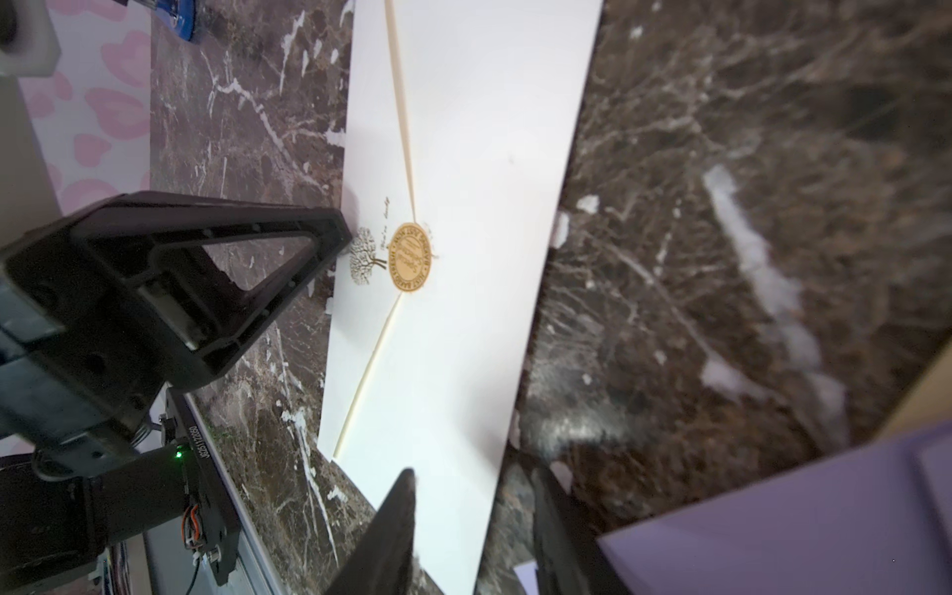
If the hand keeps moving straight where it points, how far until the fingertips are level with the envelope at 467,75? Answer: 66 mm
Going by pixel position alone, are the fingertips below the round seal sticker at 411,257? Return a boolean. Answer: true
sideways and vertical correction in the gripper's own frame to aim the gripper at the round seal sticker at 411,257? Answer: left 25 mm and up 43 mm
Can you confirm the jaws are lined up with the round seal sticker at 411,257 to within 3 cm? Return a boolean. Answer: false
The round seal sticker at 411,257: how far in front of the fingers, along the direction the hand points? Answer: 61 mm
